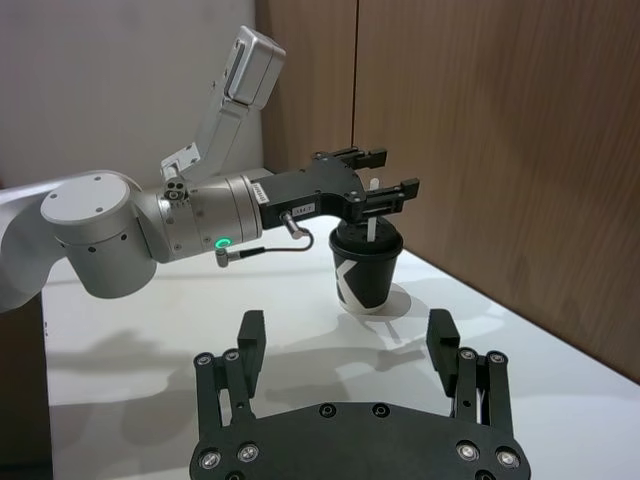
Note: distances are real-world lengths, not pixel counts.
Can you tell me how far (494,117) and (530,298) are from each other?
0.730 ft

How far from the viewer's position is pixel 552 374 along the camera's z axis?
16.27 inches

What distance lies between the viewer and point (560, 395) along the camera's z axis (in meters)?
0.391

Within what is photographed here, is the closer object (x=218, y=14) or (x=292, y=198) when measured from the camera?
(x=292, y=198)

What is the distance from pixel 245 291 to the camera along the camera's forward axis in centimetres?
54.7

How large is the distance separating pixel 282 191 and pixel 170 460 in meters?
0.254

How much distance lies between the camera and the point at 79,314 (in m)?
0.508

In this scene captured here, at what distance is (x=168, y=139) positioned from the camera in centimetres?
86.5

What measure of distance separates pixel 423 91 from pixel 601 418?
0.422 m

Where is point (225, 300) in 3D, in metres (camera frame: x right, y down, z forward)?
(-0.130, 0.082, 0.529)

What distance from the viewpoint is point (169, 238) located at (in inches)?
11.81

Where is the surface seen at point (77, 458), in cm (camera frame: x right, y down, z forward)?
(-21.5, 19.3, 34.3)

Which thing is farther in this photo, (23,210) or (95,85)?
(95,85)

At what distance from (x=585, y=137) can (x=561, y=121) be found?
28 mm

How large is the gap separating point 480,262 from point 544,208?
12.1 cm

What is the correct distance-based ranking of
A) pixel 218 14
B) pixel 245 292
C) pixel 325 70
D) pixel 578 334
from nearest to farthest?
pixel 578 334 < pixel 245 292 < pixel 325 70 < pixel 218 14

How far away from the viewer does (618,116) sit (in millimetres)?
350

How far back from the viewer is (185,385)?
410 mm

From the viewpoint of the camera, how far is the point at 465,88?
47.3 cm

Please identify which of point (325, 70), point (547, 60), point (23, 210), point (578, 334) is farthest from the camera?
point (325, 70)

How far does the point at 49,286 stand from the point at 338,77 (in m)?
0.553

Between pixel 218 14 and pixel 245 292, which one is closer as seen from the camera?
pixel 245 292

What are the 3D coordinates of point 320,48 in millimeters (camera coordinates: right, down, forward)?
(-3, -336, 686)
